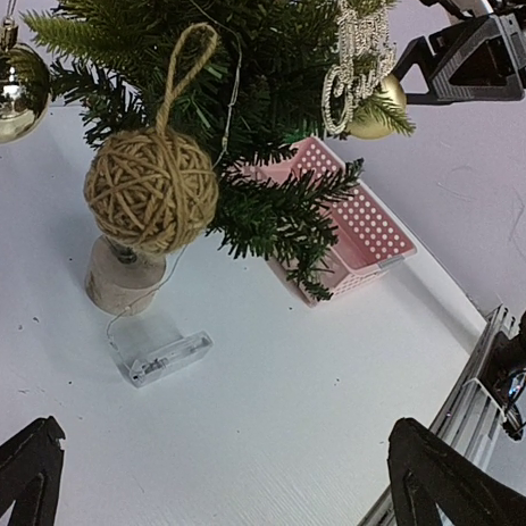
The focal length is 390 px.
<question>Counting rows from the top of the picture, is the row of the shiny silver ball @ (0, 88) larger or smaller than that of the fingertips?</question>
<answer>Smaller</answer>
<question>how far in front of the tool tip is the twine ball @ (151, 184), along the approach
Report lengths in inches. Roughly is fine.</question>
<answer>3 in</answer>
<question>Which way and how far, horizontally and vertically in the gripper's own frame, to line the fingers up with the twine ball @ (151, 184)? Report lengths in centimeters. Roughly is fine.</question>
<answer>Left: 3 cm, then up: 5 cm</answer>
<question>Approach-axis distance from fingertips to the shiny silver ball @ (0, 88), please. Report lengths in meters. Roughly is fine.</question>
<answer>0.11 m</answer>
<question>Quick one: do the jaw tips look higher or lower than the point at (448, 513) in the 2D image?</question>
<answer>Higher</answer>
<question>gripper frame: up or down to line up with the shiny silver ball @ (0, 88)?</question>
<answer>Up</answer>
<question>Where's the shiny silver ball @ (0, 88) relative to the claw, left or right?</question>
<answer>Left</answer>
